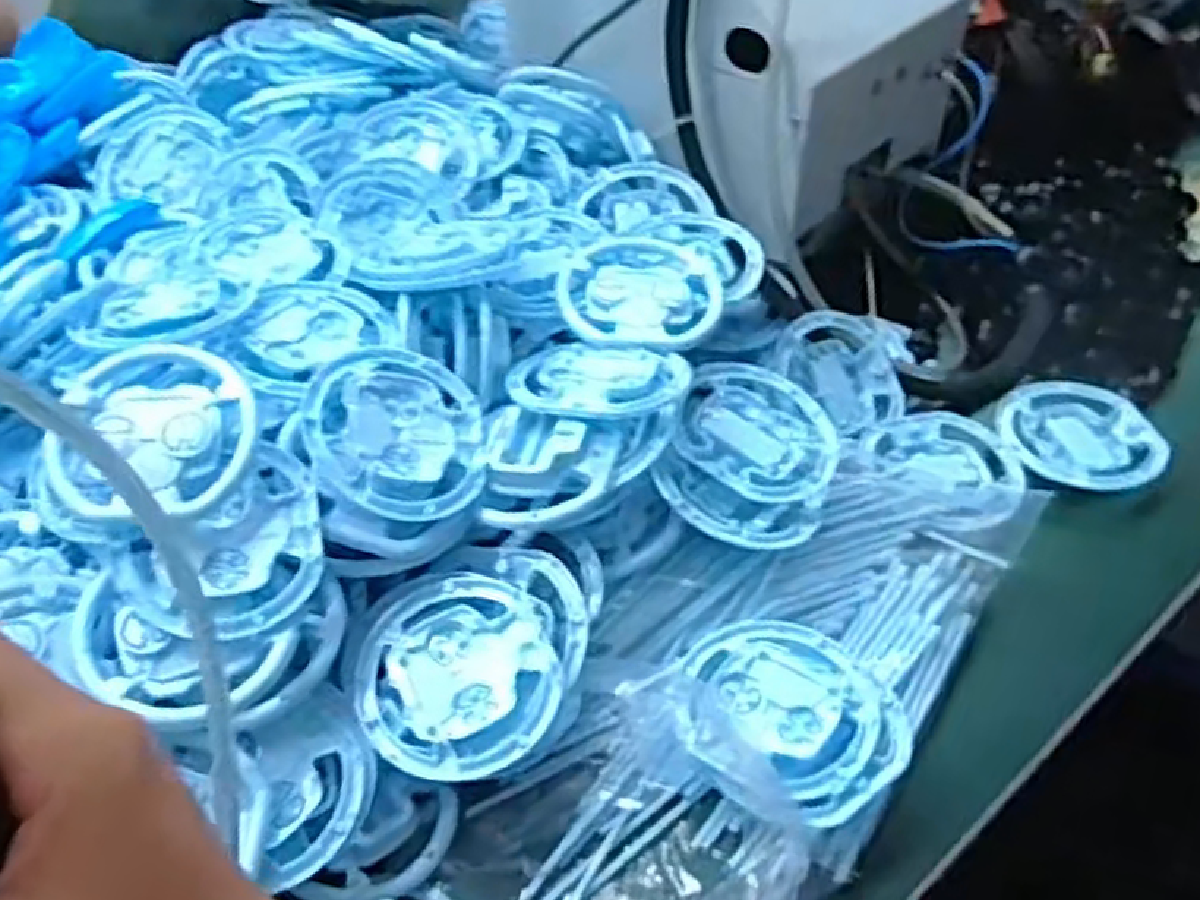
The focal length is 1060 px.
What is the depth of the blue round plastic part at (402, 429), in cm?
57.4
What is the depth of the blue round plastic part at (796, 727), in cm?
56.3
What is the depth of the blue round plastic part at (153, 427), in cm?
53.0
